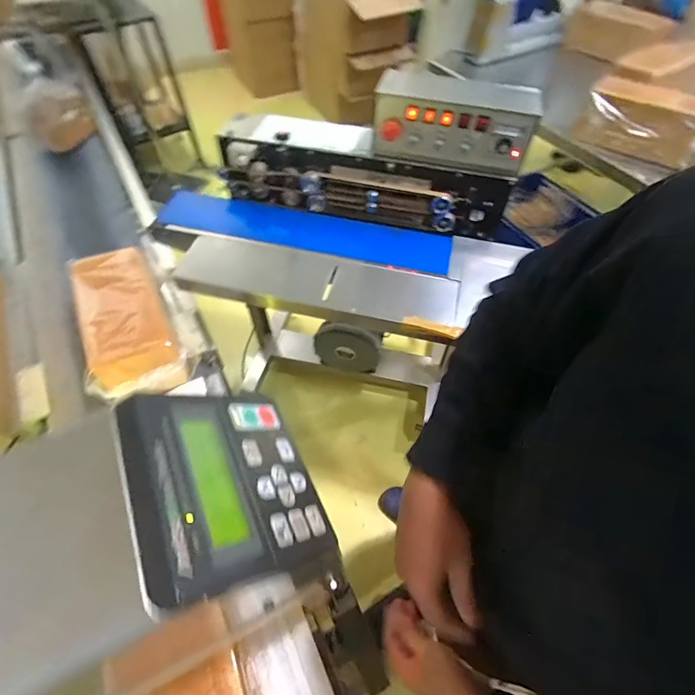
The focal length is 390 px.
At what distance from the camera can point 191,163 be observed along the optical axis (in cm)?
235.8

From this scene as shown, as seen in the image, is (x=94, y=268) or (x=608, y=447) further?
(x=94, y=268)

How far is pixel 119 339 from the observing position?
0.714 meters

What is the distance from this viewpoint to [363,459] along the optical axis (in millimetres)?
1401

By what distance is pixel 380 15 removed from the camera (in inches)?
78.68

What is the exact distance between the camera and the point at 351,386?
1580 millimetres

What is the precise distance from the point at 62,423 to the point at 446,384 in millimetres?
778

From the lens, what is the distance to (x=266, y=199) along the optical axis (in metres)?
1.033

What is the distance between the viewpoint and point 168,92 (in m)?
2.194

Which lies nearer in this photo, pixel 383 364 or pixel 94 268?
pixel 94 268

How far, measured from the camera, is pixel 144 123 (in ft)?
6.590

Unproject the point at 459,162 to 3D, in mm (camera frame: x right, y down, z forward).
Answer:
(252, -415, 885)

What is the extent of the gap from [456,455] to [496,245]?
69.8 cm

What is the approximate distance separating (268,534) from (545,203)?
6.738ft

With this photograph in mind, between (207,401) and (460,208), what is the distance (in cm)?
82.7

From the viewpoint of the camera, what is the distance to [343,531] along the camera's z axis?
132.0cm

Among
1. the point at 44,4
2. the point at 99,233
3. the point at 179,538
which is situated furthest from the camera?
the point at 44,4

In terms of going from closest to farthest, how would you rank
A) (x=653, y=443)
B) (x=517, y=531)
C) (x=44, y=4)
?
(x=653, y=443) < (x=517, y=531) < (x=44, y=4)

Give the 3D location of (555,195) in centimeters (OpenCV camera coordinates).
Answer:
(97.9, -71.7, 185.6)

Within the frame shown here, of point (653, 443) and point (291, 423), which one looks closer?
point (653, 443)

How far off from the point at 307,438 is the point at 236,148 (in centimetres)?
93.5

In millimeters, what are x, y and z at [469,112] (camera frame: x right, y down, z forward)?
(247, -475, 797)

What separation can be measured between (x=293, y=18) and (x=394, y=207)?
2067 mm
